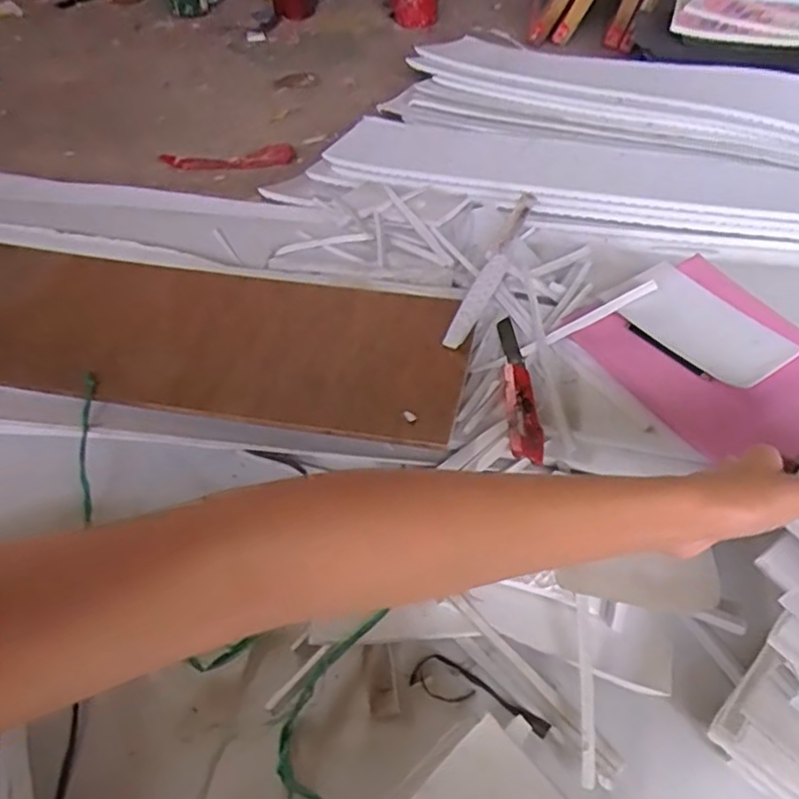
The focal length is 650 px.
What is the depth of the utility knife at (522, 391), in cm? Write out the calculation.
Opposite edges: (509, 317), (530, 463)
True span parallel to the image plane ≈ 15.2 cm
Apparent span = √((530 − 509)² + (463 − 317)²) = 148 px
Distance from the camera = focal length × true span / apparent span = 650 × 15.2 / 148 = 66.8 cm
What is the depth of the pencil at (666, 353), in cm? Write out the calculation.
Opposite edges: (626, 324), (710, 380)
True span parallel to the image plane ≈ 10.9 cm
Apparent span = √((710 − 626)² + (380 − 324)²) = 101 px
Distance from the camera = focal length × true span / apparent span = 650 × 10.9 / 101 = 70.1 cm
